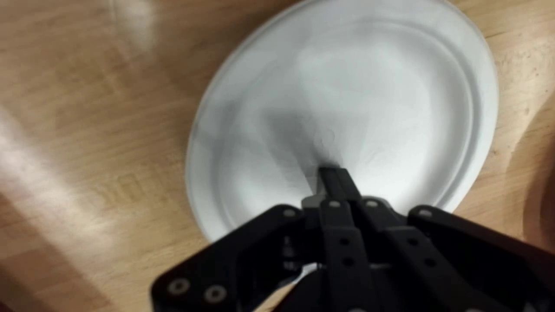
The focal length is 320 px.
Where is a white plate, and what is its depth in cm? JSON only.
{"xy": [353, 88], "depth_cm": 14.9}
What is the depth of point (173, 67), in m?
0.130
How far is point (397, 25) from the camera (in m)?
0.135
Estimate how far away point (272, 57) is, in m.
0.132
